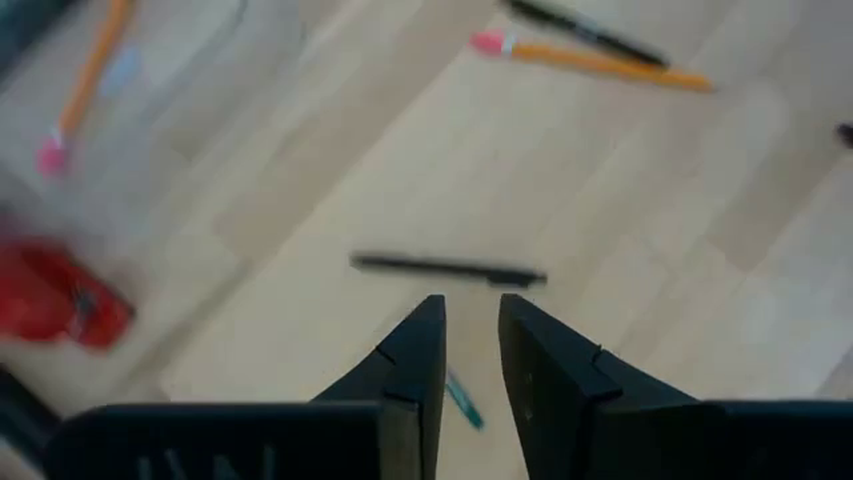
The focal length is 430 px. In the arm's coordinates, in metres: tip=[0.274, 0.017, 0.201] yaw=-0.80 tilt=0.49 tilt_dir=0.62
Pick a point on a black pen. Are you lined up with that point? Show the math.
Black pen: pixel (449, 271)
Going straight down, the gripper lands at: (422, 307)
Offset right in the image ≈ 0.020 m
Offset up in the image ≈ 0.026 m
Image right, in the arm's axes = (cos(yaw), sin(yaw)) = (cos(-0.80), sin(-0.80)) = (0.697, -0.717)
Image up, in the arm's axes = (-sin(yaw), cos(yaw)) = (0.717, 0.697)
Move = offset right · image right + offset up · image up = 0.020 · (0.697, -0.717) + 0.026 · (0.717, 0.697) = (0.033, 0.004) m
Goal = tip + move = (0.274, 0.017) + (0.033, 0.004) = (0.307, 0.021) m
Length of the move = √(0.033² + 0.004²) = 0.033 m
Lined up (within 0.02 m)? 0.033 ≥ 0.02, so no
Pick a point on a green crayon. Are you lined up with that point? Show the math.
Green crayon: pixel (463, 399)
Going straight down, the gripper lands at: (422, 307)
Offset right in the image ≈ 0.031 m
Offset up in the image ≈ -0.066 m
Image right, in the arm's axes = (cos(yaw), sin(yaw)) = (cos(-0.80), sin(-0.80)) = (0.697, -0.717)
Image up, in the arm's axes = (-sin(yaw), cos(yaw)) = (0.717, 0.697)
Move = offset right · image right + offset up · image up = 0.031 · (0.697, -0.717) + (-0.066) · (0.717, 0.697) = (-0.026, -0.068) m
Goal = tip + move = (0.274, 0.017) + (-0.026, -0.068) = (0.248, -0.051) m
Length of the move = √((-0.026)² + (-0.068)²) = 0.073 m
Lined up (within 0.02 m)? 0.073 ≥ 0.02, so no
